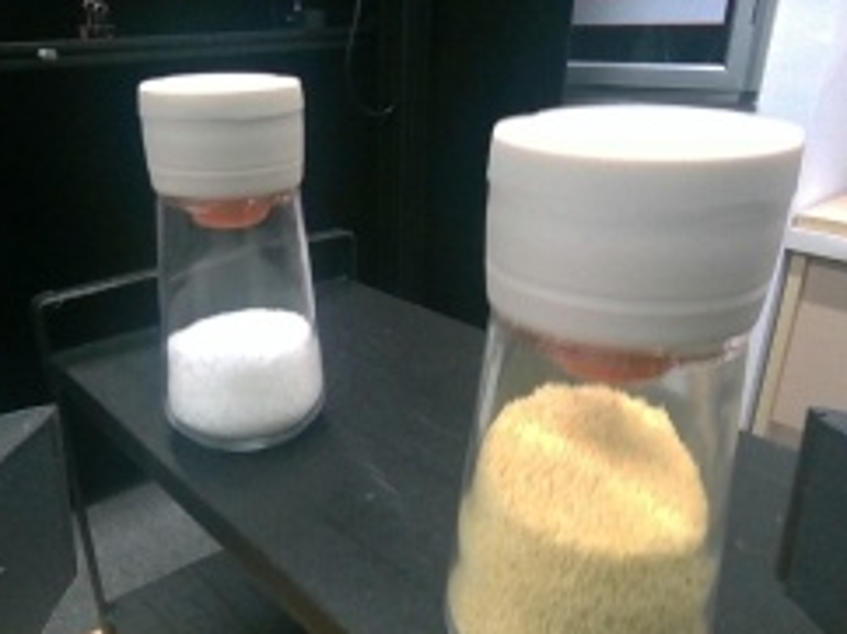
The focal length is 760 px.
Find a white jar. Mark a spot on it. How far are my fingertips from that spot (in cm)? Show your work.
Where the fingertips would meet: pixel (415, 440), depth ~ 11.2 cm
White jar: pixel (243, 373), depth ~ 31.0 cm
Ahead = object depth - fingertip depth = 31.0 - 11.2 = 19.8 cm
Right of the fingertips ~ -5.4 cm
Down from the fingertips ~ -1.3 cm
Straight-line distance = sqrt(ahead**2 + right**2 + down**2) = sqrt(19.8**2 + (-5.4)**2 + (-1.3)**2) = 20.6 cm
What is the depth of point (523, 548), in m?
0.185
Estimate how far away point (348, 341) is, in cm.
42.8
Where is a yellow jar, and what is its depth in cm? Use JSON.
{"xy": [593, 541], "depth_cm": 17.6}
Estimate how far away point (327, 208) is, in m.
1.647
